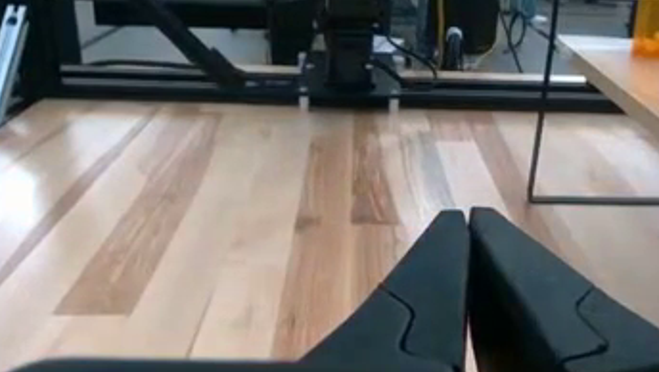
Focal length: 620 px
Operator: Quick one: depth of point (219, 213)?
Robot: 513 mm.
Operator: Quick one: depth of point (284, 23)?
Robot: 1109 mm.
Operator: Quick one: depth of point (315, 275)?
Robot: 434 mm.
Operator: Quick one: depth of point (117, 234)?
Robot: 484 mm.
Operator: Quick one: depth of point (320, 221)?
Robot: 502 mm.
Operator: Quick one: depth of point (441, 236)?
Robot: 91 mm.
